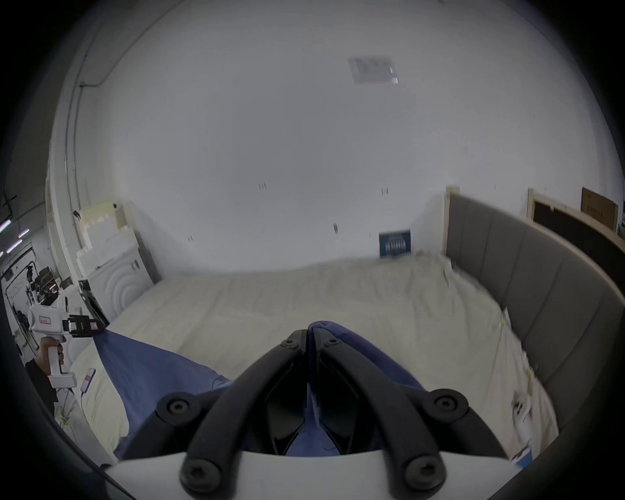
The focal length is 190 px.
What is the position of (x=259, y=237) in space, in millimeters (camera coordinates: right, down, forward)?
(-303, -76, 1029)

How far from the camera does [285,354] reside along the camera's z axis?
0.08 m

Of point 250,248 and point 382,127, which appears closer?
point 382,127

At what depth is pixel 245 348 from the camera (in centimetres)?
53.0

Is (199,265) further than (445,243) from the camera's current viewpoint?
Yes

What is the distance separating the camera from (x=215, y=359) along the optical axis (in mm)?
487

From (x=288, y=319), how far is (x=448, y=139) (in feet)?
3.70

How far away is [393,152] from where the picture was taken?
2.479 ft

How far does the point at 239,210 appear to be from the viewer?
98.2 centimetres

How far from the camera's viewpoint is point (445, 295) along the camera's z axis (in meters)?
0.53

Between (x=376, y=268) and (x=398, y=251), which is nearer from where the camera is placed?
(x=376, y=268)

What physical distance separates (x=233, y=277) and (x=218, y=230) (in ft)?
1.00

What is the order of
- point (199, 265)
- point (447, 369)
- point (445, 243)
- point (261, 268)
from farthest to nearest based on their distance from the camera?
point (199, 265)
point (261, 268)
point (445, 243)
point (447, 369)

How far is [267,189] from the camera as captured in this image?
0.91 m

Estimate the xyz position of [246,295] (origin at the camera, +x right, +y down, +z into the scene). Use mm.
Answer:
(-317, 213, 832)

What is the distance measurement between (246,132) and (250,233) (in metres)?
0.56

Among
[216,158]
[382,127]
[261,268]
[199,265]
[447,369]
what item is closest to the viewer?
[447,369]

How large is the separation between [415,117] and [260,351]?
3.874ft

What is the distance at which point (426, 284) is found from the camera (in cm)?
62.2

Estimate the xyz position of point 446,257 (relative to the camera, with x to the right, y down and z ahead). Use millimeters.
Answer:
(671, 35, 772)

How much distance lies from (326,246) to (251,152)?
0.65 m

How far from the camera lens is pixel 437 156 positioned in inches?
28.30

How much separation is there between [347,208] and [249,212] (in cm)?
53.3
